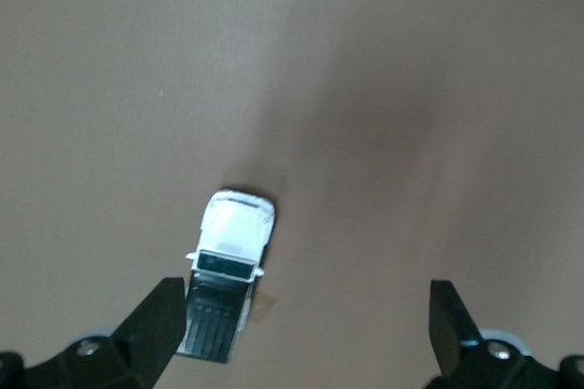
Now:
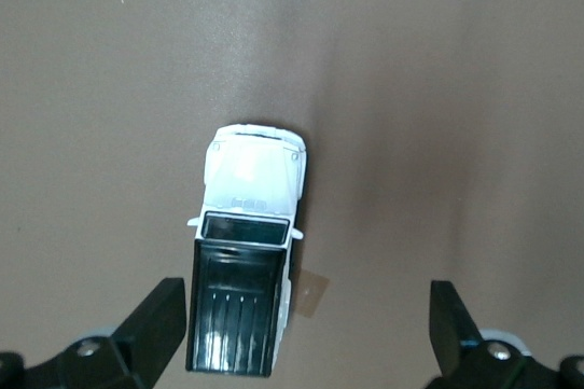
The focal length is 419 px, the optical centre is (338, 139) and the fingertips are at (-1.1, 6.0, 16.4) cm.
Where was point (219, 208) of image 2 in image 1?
[209, 248]
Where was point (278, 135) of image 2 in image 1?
[256, 202]
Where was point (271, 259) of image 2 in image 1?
[240, 288]
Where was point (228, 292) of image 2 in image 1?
[210, 306]
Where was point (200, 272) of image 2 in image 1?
[192, 291]
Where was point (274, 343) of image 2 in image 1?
[233, 341]
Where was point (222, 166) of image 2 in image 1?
[215, 221]
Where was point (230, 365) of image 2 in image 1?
[202, 353]
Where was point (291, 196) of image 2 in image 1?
[259, 246]
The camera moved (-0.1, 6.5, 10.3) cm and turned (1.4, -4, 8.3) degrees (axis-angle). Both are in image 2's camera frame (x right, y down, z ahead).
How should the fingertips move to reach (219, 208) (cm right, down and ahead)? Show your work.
In image 1: (209, 248)
Lens distortion: small
Without the rotation = (209, 248) rotated by (-1.4, 4, -8.3) degrees = (257, 272)
Parallax in y = 272 - 208 = 64 px
Pixels from centre = 272 - 139 = 133 px
Depth = (focal length · move down - pixels from centre · move ahead) / parallax = (419 · 6.5 - 133 · 10.3) / 64 = (2723.5 - 1369.9) / 64 = 1353.6 / 64 = 21.1 cm
Right of the camera = (x - centre x) · depth / focal length = (219 - 338) · 21.1 / 419 = -6.0 cm
Down from the camera = (y - centre y) · depth / focal length = (208 - 139) · 21.1 / 419 = 3.5 cm
Offset = (right, down, depth) - fingertips = (-6.0, 3.5, 21.1) - (-1.1, 6.0, 16.4) = (-4.9, -2.5, 4.7) cm
If I closed now, would that point be between the fingertips? no
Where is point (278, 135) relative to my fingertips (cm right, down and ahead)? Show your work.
In image 1: (256, 202)
Lens distortion: small
Without the rotation = (256, 202) rotated by (-1.4, 4, -8.3) degrees = (296, 221)
Parallax in y = 221 - 135 = 86 px
Pixels from centre = 221 - 139 = 82 px
Depth = (focal length · move down - pixels from centre · move ahead) / parallax = (419 · 6.5 - 82 · 10.3) / 86 = (2723.5 - 844.6) / 86 = 1878.9 / 86 = 21.8 cm
Right of the camera = (x - centre x) · depth / focal length = (278 - 338) · 21.8 / 419 = -3.1 cm
Down from the camera = (y - centre y) · depth / focal length = (135 - 139) · 21.8 / 419 = -0.2 cm
Offset = (right, down, depth) - fingertips = (-3.1, -0.2, 21.8) - (-1.1, 6.0, 16.4) = (-2.0, -6.2, 5.4) cm
If I closed now, would that point be between the fingertips? no
